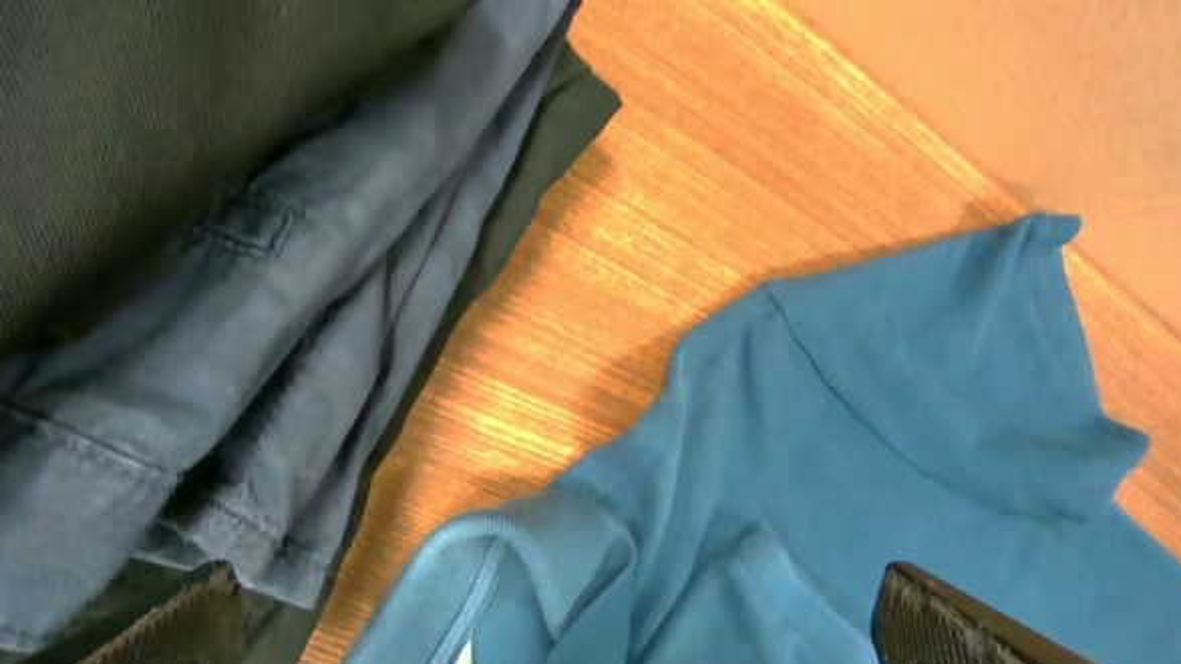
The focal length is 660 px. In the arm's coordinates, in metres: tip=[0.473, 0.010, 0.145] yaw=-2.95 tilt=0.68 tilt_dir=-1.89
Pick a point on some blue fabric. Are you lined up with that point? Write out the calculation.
Blue fabric: pixel (874, 431)
Spot straight below the gripper: (403, 501)
Error right in the picture ≈ 0.225 m
Error up in the picture ≈ 0.030 m
Picture right, in the arm's axes = (cos(yaw), sin(yaw)) = (cos(-2.95), sin(-2.95)) = (-0.982, -0.190)
Picture up, in the arm's axes = (-sin(yaw), cos(yaw)) = (0.190, -0.982)
Move = error right · picture right + error up · picture up = 0.225 · (-0.982, -0.190) + 0.030 · (0.190, -0.982) = (-0.215, -0.072) m
Goal = tip + move = (0.473, 0.010) + (-0.215, -0.072) = (0.258, -0.062) m
Length of the move = √((-0.215)² + (-0.072)²) = 0.227 m
Lined up (within 0.02 m)? 0.227 ≥ 0.02, so no
